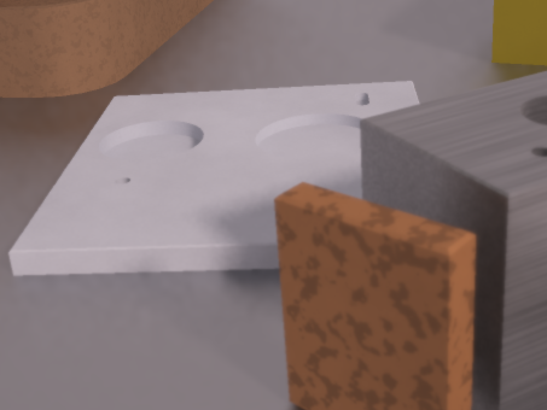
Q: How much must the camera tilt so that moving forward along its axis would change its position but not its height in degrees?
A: Around 26°.
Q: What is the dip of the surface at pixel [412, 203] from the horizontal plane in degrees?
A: Around 90°.
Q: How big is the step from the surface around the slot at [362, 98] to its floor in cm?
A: Around 0.3 cm.
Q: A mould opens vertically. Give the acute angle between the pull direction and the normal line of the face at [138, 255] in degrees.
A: Around 89°.
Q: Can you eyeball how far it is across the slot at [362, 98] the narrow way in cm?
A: Around 0.5 cm.
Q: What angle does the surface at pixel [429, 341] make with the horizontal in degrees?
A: Around 90°.
